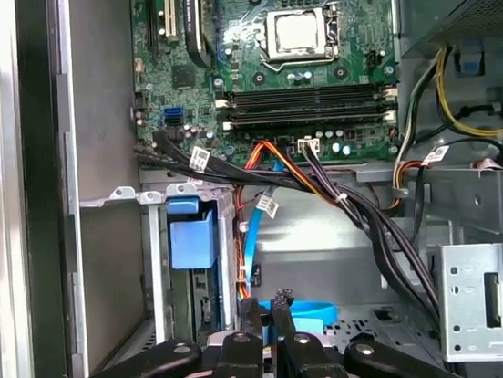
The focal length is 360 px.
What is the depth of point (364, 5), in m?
0.33
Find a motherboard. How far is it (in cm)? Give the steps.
Location: (260, 44)
Endpoints: (134, 57), (394, 53)
Span in pixels = √((394 − 134)² + (57 − 53)²) = 260 px
Real span ≈ 24.4 cm
Distance from the camera = focal length × real span / span in pixels = 360 × 24.4 / 260 = 33.8 cm
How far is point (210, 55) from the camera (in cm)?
31.2
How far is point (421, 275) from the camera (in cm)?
23.2
